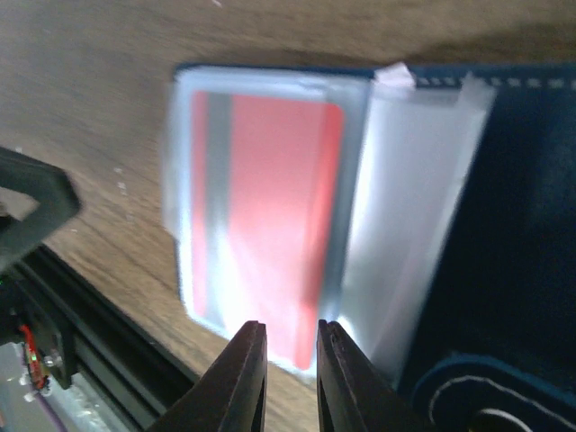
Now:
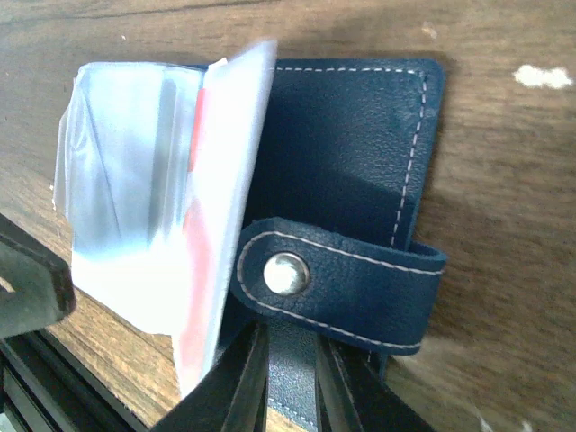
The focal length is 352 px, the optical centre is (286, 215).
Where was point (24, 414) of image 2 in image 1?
[102, 379]
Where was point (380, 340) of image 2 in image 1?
moved
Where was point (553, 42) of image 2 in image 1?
out of view
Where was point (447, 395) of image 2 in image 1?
out of view
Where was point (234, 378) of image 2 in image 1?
on the gripper
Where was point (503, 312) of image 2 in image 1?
out of view
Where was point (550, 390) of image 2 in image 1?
out of view
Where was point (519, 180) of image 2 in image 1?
out of view
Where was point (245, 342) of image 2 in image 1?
on the gripper
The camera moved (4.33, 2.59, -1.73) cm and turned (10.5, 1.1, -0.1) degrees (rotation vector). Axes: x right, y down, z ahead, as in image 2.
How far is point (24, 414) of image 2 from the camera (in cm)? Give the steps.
Match in image 1: (102, 379)
Lens distortion: small
Without the rotation = (102, 379) rotated by (-10.5, -1.1, 0.1) degrees = (71, 468)
Disparity in y = 468 - 414 = 54 px
Pixels from centre = 468 - 215 = 253 px
Depth = (focal length * move down - pixels from centre * move ahead) / disparity = (352 * 2.59 - 253 * (-1.73)) / 54 = (911.68 - (-437.69)) / 54 = 1349.37 / 54 = 25.0 cm
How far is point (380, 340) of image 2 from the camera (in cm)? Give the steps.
Match in image 1: it moved, so can't triangulate
Estimated depth ≈ 7.0 cm
